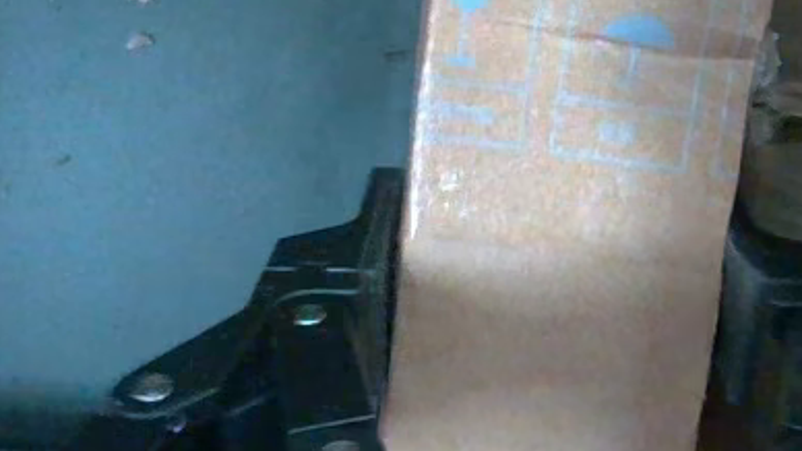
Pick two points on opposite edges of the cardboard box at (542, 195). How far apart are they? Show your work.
Actual size ~ 4.8 cm
Opposite edges: (409, 174), (725, 224)
Size in pixels = sqrt((725 - 409)**2 + (224 - 174)**2) = 320 px
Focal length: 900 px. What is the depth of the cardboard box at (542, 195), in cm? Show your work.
Depth = focal length * actual size / size in pixels = 900 * 4.8 / 320 = 13.5 cm
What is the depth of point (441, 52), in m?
0.13
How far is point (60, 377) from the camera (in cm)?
30.5
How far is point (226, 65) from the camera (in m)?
0.29
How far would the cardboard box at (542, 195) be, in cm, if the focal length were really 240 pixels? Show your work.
Depth = focal length * actual size / size in pixels = 240 * 4.8 / 320 = 3.6 cm
